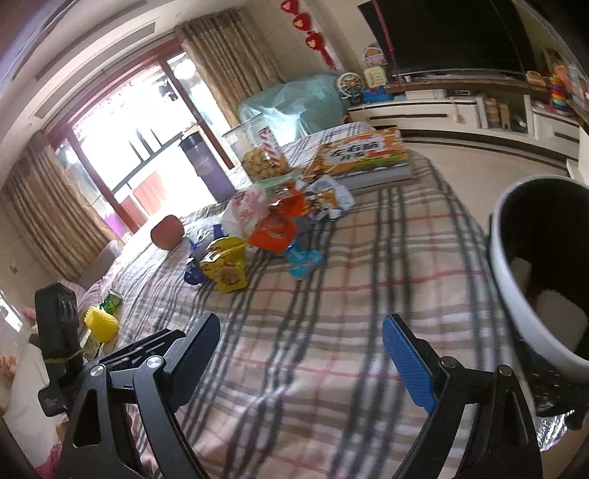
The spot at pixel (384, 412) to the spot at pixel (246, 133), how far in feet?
1.6
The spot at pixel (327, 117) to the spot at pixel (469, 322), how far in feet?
6.5
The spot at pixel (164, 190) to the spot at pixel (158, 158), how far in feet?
1.8
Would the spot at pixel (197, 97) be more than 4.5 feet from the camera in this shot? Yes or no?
yes
